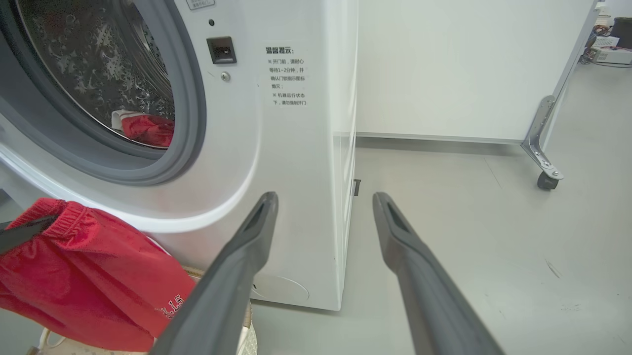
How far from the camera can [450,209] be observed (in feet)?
2.098

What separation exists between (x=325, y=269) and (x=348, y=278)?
7.27 inches

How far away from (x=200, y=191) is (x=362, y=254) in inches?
15.03

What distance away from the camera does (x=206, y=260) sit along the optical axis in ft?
1.239

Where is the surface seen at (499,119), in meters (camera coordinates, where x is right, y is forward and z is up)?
(0.573, 0.736, 0.176)

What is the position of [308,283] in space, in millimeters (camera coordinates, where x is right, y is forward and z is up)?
(-9, 377, -168)

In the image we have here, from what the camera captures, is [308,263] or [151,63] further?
[151,63]

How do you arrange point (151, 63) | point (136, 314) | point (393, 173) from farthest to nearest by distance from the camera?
point (393, 173), point (151, 63), point (136, 314)

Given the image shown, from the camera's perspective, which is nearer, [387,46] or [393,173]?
[387,46]

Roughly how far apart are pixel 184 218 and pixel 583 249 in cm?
81.9

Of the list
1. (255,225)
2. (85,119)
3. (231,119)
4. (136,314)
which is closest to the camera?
(255,225)

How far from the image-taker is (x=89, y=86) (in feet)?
1.344

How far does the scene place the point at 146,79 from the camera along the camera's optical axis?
1.839ft

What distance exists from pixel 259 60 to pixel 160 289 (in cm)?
29.9

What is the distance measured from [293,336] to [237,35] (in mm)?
457

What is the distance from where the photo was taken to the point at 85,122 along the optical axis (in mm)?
354

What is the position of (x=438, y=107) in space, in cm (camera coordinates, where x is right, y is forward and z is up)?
(38.7, 75.2, 21.4)

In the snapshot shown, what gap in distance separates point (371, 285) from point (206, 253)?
0.322 metres

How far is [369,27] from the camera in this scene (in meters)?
0.652

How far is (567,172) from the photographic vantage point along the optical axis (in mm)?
729

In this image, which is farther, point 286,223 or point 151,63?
point 151,63

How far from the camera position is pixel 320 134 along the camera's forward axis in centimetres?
21.3

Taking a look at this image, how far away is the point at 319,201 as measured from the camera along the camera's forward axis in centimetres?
26.4
